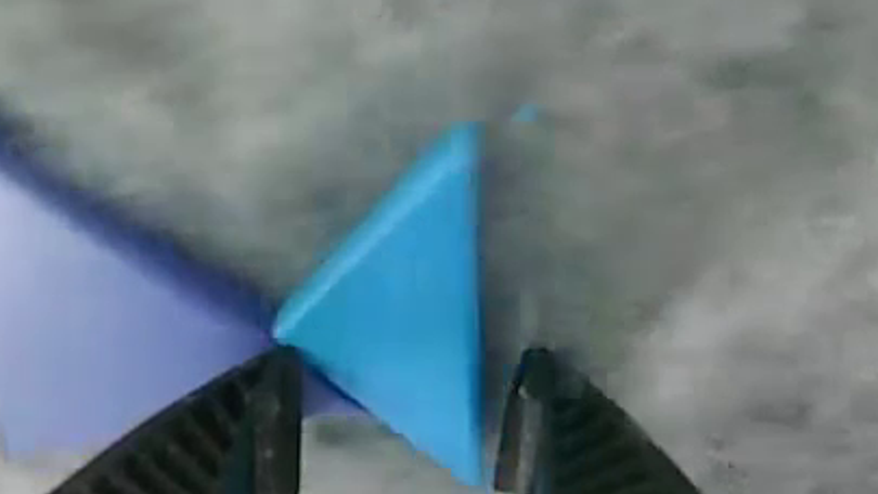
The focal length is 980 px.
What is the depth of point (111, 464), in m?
0.099
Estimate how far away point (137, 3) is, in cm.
10.9
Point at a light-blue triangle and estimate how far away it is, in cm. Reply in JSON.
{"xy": [386, 313], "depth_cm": 11.5}
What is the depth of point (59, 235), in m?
0.115
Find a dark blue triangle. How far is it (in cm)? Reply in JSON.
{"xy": [94, 321], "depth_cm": 12.0}
